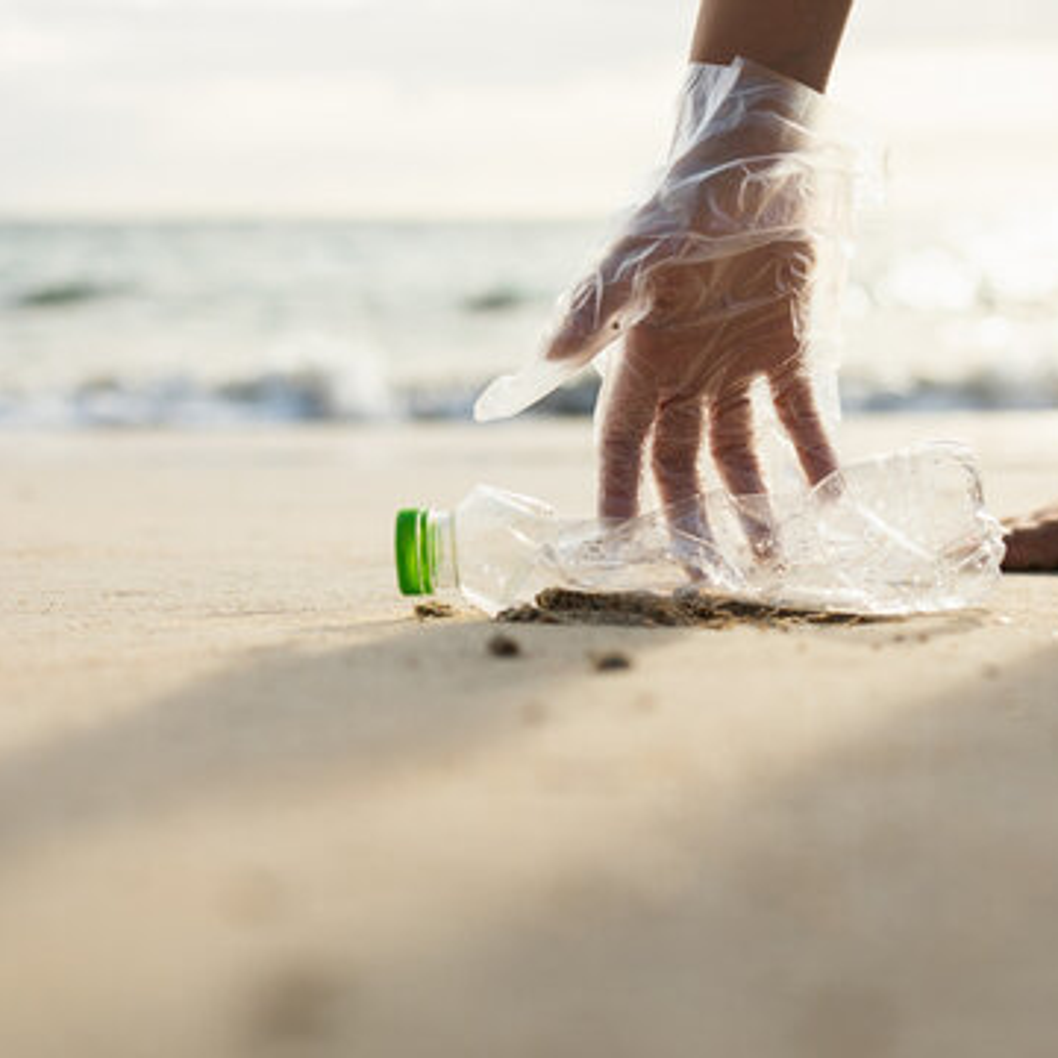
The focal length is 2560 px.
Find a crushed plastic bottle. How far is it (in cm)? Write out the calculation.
Pixel: (733, 542)
Opposite edges: (398, 559), (997, 530)
Size in pixels = sqrt((997 - 398)**2 + (559 - 530)**2) = 600 px
Actual size ~ 21.1 cm
Distance from the camera = focal length * actual size / size in pixels = 2560 * 21.1 / 600 = 90.0 cm
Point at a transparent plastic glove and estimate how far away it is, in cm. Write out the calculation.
Pixel: (712, 301)
Opposite edges: (624, 518), (789, 83)
Size in pixels = sqrt((789 - 624)**2 + (518 - 83)**2) = 465 px
Actual size ~ 15.9 cm
Distance from the camera = focal length * actual size / size in pixels = 2560 * 15.9 / 465 = 87.5 cm
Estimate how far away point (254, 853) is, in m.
0.593
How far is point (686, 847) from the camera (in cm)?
59.6
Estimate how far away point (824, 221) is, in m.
0.895
